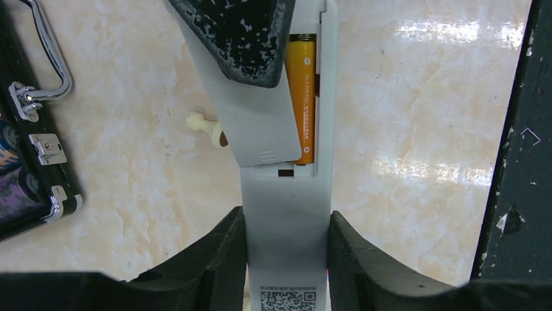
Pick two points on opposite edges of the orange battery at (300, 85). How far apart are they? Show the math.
Real size ≈ 4.4 cm
Endpoints: (300, 35), (300, 164)
Size in pixels = 164 - 35 = 129 px
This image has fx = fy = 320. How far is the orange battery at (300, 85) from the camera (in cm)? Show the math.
Distance from the camera = focal length * real size / size in pixels = 320 * 4.4 / 129 = 10.9 cm
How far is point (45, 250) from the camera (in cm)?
32.5
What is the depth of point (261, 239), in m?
0.131
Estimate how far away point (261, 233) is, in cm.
13.0
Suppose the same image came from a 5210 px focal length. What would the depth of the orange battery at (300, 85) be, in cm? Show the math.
Distance from the camera = focal length * real size / size in pixels = 5210 * 4.4 / 129 = 177.7 cm
